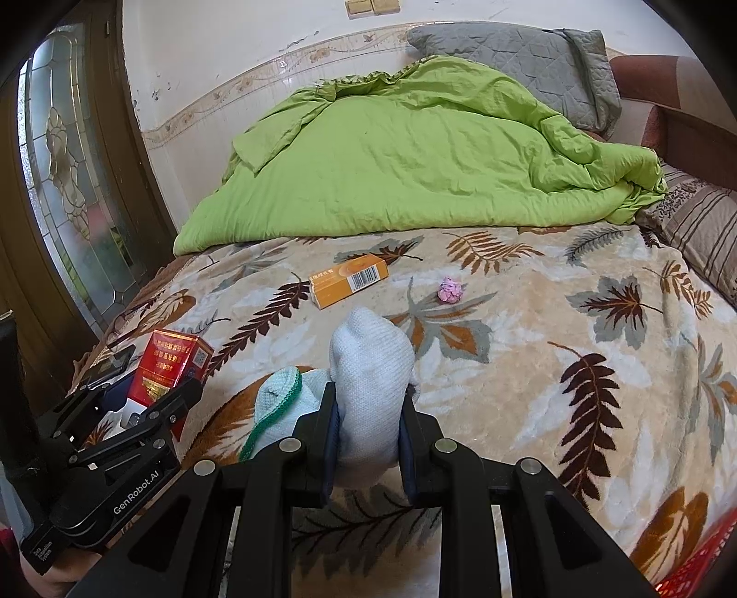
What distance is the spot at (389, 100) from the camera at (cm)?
62.6

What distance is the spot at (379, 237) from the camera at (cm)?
51.5

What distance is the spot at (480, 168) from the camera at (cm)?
50.9

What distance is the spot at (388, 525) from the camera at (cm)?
14.2

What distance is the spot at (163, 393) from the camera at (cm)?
15.2

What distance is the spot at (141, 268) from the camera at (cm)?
86.6

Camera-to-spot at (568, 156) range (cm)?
42.1

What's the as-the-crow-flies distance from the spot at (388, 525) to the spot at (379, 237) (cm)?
46.8

